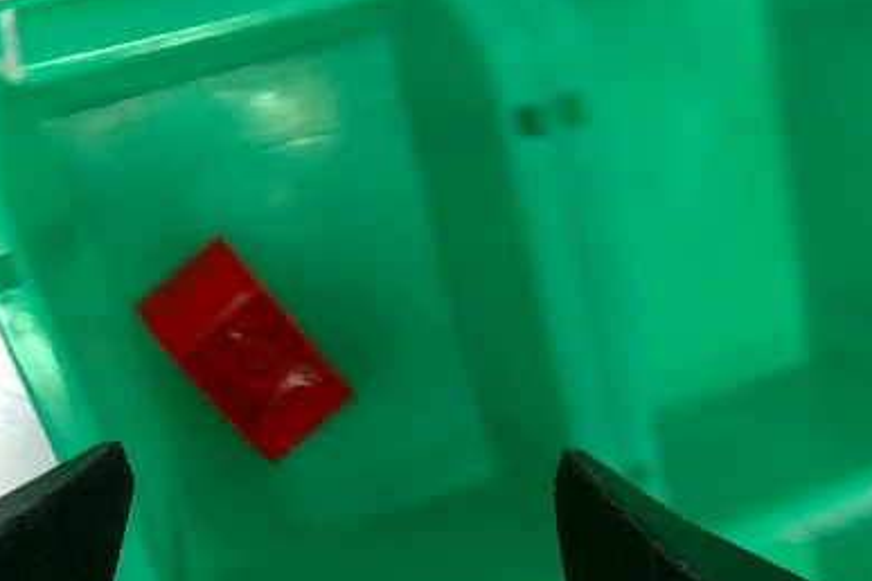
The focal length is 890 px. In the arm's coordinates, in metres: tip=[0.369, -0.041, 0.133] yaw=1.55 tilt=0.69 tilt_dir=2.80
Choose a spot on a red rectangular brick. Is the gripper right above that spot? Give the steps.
Red rectangular brick: at (246, 347)
Going straight down, the gripper lands at: (263, 339)
Error right in the image ≈ -0.005 m
Error up in the image ≈ -0.002 m
Image right, in the arm's axes = (cos(yaw), sin(yaw)) = (cos(1.55), sin(1.55)) = (0.021, 1.000)
Image up, in the arm's axes = (-sin(yaw), cos(yaw)) = (-1.000, 0.021)
Move = error right × image right + error up × image up = -0.005 × (0.021, 1.000) + (-0.002) × (-1.000, 0.021) = (0.002, -0.005) m
Target = tip + move = (0.369, -0.041) + (0.002, -0.005) = (0.371, -0.046) m
Length of the move = √(0.002² + (-0.005)²) = 0.005 m
Lined up (within 0.02 m)? 0.005 < 0.02, so yes
